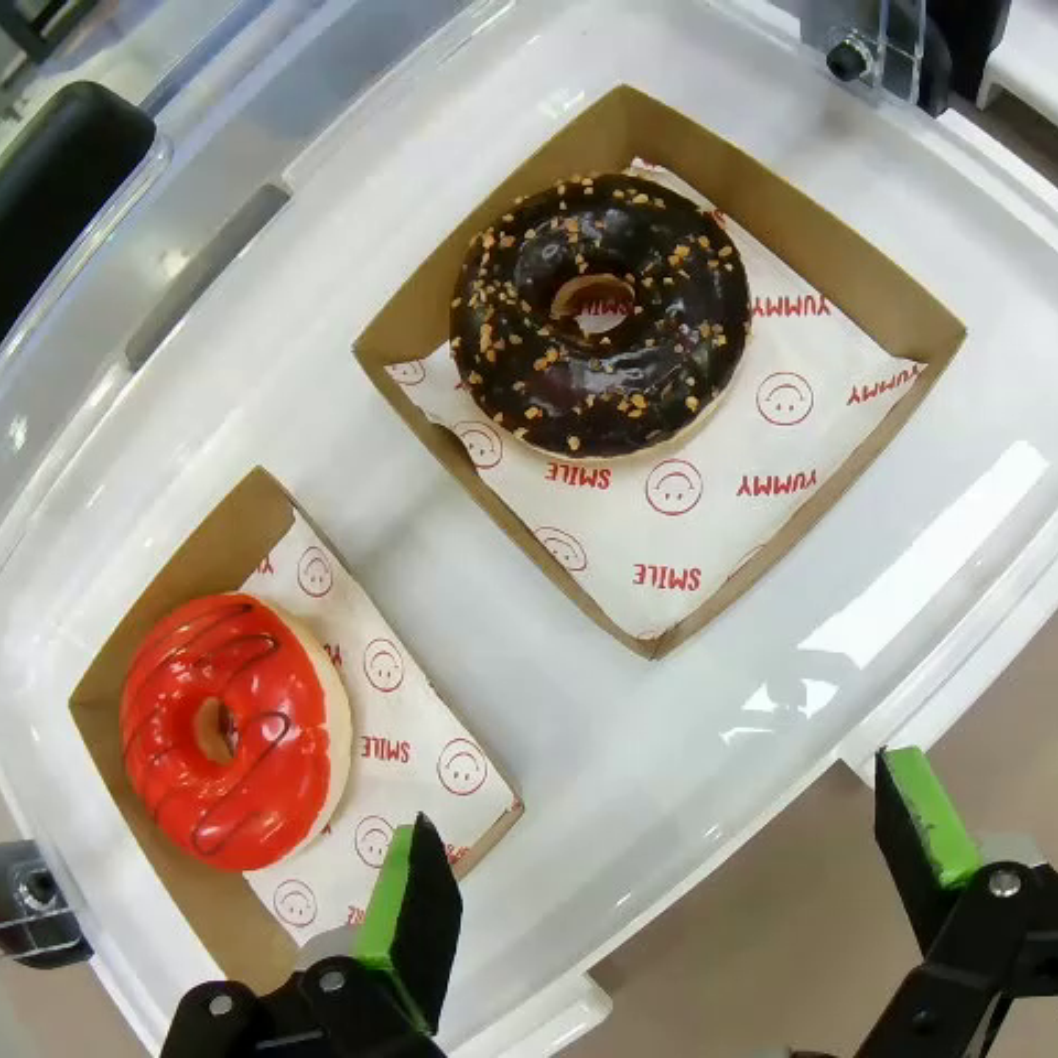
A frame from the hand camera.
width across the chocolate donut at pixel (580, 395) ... 9.1 cm
